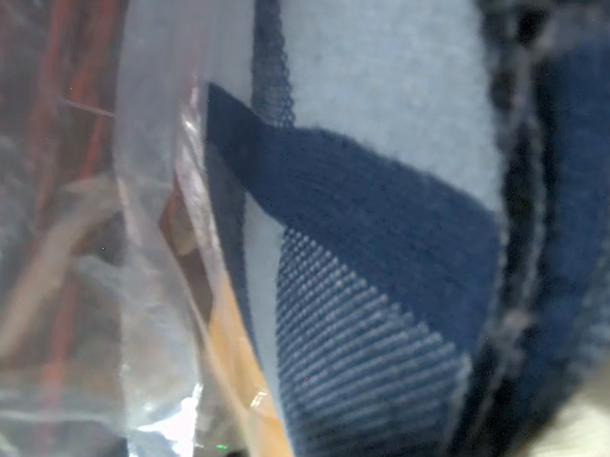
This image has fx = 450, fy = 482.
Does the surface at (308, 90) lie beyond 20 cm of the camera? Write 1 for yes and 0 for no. 0
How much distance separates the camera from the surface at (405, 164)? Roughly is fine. Approx. 6 cm.
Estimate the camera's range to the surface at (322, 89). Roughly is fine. Approx. 8 cm.
